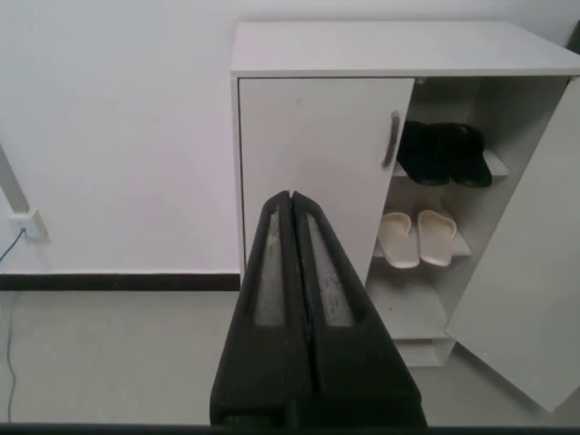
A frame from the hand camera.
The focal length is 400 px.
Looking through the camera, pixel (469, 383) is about 115.5 centimeters away.
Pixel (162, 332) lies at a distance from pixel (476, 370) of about 94.5 centimeters.
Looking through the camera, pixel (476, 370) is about 118.8 centimeters away.
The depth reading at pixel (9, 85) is 85.3 centimeters.
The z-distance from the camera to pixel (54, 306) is 123.7 centimeters.
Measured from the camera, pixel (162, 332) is 120.0 centimeters away.
